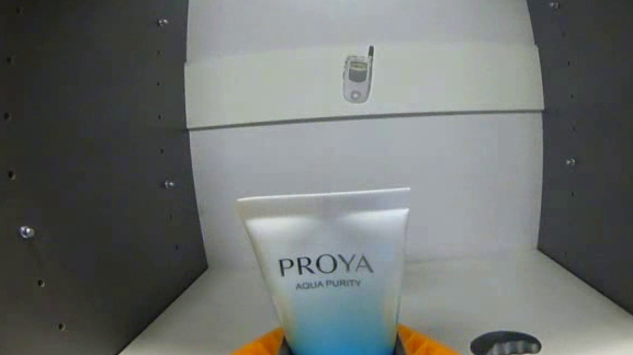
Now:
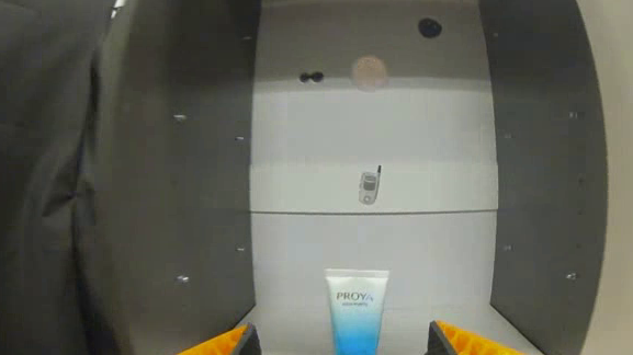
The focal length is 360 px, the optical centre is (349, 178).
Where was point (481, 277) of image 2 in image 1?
[523, 210]
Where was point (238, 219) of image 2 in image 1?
[164, 137]
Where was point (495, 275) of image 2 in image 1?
[543, 207]
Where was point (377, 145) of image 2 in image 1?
[366, 21]
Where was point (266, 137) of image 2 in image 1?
[207, 25]
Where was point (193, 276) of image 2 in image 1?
[69, 224]
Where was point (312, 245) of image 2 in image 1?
[277, 171]
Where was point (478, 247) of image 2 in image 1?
[520, 165]
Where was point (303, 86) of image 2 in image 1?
out of view
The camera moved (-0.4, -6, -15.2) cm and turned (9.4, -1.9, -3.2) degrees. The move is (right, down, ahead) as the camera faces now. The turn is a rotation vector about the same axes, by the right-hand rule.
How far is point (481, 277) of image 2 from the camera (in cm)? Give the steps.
In image 1: (523, 210)
Lens distortion: too large to triangulate
Depth: about 45.3 cm
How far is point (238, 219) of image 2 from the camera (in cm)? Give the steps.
In image 1: (164, 137)
Lens distortion: too large to triangulate
Depth: about 42.6 cm
